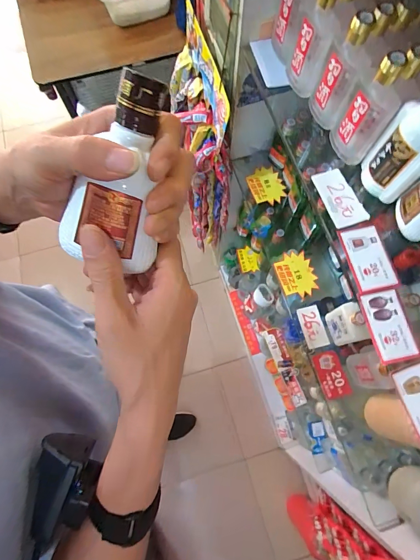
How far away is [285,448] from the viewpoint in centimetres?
133.1

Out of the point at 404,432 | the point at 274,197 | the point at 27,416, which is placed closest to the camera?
the point at 27,416

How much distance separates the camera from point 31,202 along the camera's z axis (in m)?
0.253

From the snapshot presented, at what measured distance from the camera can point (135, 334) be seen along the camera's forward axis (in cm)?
22.1

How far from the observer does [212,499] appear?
4.710 feet

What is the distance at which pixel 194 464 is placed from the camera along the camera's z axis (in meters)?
1.462

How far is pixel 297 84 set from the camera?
0.503 metres

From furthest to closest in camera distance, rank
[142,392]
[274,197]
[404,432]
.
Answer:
[274,197], [404,432], [142,392]

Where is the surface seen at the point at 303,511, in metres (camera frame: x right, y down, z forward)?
(0.353, 0.869, 1.216)

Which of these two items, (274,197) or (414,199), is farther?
(274,197)

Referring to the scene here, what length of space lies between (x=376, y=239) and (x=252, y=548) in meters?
1.528

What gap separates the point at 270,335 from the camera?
1.081 meters

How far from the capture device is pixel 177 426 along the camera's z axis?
141.2cm

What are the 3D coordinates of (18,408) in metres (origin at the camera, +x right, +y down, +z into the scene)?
(-0.164, 0.110, 0.277)

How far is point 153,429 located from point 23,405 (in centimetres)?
13.4

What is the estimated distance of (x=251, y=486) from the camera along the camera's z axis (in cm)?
142.5

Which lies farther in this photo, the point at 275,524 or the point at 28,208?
the point at 275,524

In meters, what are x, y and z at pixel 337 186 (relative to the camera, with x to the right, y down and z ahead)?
(0.182, -0.134, 0.461)

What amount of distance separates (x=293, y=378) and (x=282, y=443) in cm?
47.3

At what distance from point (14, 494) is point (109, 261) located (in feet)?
0.642

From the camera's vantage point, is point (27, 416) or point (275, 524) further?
point (275, 524)

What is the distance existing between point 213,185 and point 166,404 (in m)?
0.787

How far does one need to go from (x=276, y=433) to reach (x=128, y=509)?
1285 millimetres
